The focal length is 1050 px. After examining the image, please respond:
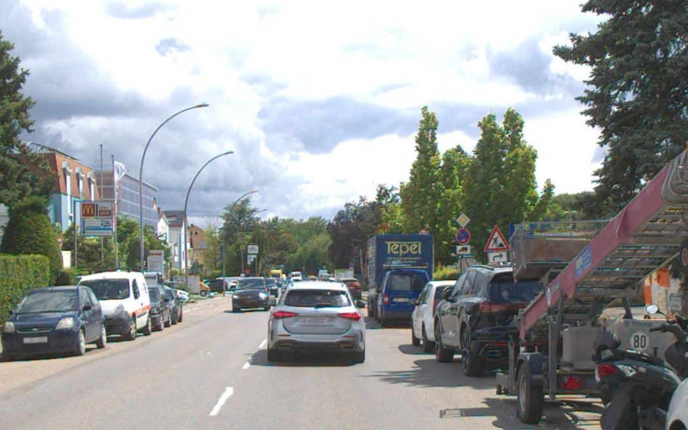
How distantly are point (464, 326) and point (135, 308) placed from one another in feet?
42.6

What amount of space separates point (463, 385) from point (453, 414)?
3.30 meters

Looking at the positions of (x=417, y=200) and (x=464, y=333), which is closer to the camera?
(x=464, y=333)

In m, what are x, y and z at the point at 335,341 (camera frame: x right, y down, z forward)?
(-0.15, 2.08, 18.10)

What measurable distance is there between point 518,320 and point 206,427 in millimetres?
5036

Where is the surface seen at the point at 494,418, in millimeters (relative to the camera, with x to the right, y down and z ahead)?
(1668, 2140, 11530)

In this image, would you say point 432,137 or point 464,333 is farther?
point 432,137

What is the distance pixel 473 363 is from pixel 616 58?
276 inches

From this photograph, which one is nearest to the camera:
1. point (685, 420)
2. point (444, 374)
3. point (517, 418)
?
point (685, 420)

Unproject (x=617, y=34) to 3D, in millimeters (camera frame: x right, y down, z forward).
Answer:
(5015, -3147, 19564)

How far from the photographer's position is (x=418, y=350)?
22676 mm

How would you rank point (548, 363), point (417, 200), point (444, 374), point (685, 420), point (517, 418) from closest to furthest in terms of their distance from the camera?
point (685, 420) < point (517, 418) < point (548, 363) < point (444, 374) < point (417, 200)

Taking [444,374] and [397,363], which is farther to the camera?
[397,363]

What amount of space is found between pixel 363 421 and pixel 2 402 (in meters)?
5.03

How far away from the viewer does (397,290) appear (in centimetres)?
3398

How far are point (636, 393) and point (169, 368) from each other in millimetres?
11220

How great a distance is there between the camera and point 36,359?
21.7 meters

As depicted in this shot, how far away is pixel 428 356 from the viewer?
2069 cm

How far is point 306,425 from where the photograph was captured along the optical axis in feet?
36.0

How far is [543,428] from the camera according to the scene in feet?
35.7

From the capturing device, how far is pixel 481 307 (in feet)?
54.1

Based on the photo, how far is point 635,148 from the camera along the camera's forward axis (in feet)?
60.9

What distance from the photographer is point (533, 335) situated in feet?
44.8
